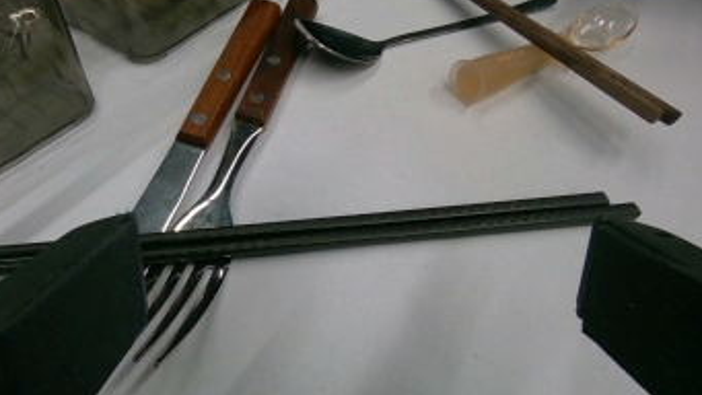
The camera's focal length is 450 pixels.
Prompt: Jaw opening for the knife seen at 155,208?
Response: 0.5 inches

Prompt: Work out how far the knife seen at 155,208 is from the camera's viewpoint.
Response: 6.2 inches

Prompt: Guess how far the fork is from the lens.
Response: 6.3 inches

